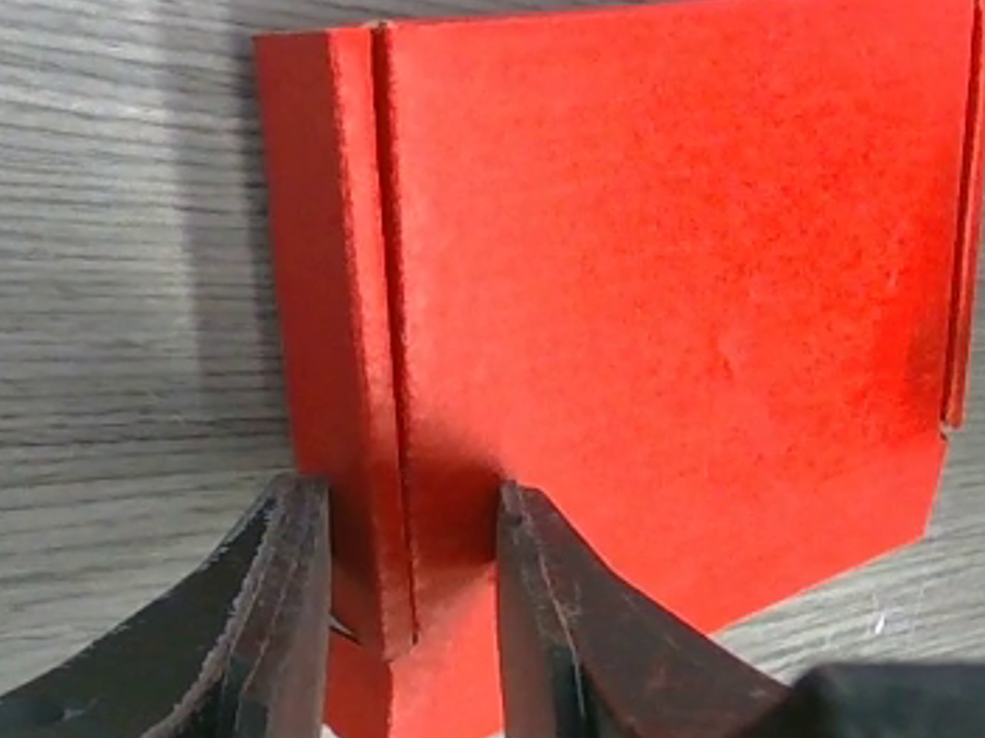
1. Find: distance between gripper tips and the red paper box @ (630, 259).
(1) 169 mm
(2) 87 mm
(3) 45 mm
3
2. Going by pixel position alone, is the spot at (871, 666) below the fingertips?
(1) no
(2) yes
2
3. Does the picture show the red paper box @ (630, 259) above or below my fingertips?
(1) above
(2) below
1
